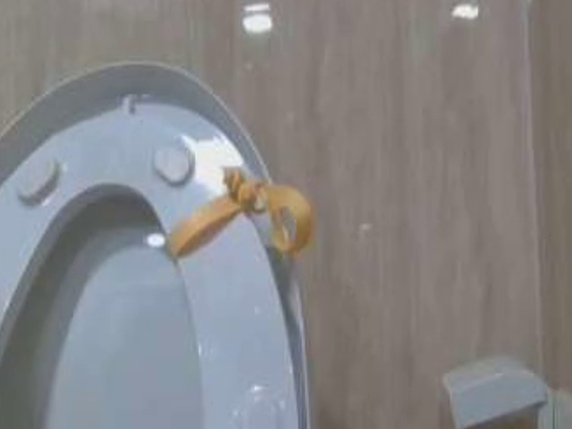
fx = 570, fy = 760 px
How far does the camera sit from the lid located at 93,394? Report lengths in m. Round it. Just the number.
0.54

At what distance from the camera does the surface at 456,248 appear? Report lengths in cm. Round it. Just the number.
76

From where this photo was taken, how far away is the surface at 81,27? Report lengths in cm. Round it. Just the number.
89

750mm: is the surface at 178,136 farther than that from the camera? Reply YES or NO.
NO

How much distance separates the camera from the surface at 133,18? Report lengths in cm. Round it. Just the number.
88

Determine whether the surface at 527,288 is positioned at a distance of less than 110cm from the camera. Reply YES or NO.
YES

